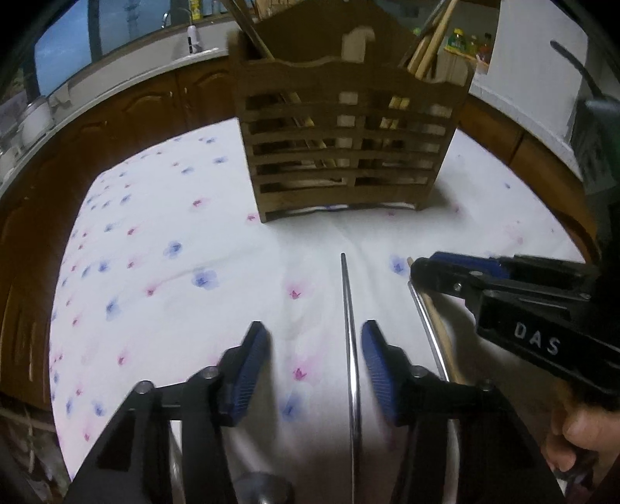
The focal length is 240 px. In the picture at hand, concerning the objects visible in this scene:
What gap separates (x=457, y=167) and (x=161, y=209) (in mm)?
353

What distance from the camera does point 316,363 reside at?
13.1cm

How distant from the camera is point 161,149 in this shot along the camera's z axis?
27.7 centimetres

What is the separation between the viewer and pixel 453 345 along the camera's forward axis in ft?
0.434

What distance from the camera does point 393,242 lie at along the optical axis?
18.2 centimetres

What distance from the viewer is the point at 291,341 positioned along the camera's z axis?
0.448ft

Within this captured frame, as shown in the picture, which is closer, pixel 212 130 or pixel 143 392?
pixel 143 392

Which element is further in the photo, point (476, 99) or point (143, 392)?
point (476, 99)

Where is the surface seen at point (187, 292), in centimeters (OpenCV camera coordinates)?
(-8.3, 2.0, 14.7)

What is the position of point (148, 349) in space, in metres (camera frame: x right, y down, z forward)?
(-0.103, 0.054, 0.121)

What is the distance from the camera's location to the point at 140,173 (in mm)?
245

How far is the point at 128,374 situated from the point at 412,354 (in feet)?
0.583

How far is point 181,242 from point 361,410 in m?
0.173

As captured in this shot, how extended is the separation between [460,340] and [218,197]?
8.90 inches

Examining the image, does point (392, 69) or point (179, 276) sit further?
point (179, 276)

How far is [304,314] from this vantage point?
146mm

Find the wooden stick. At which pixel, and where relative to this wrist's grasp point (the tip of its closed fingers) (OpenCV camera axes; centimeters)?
(442, 330), offset (8.3, 0.9, 0.7)

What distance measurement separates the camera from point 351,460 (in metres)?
0.099

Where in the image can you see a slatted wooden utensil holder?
(345, 136)

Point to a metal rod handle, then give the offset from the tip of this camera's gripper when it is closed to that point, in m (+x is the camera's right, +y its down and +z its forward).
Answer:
[351, 341], offset (0.023, 0.012, 0.008)
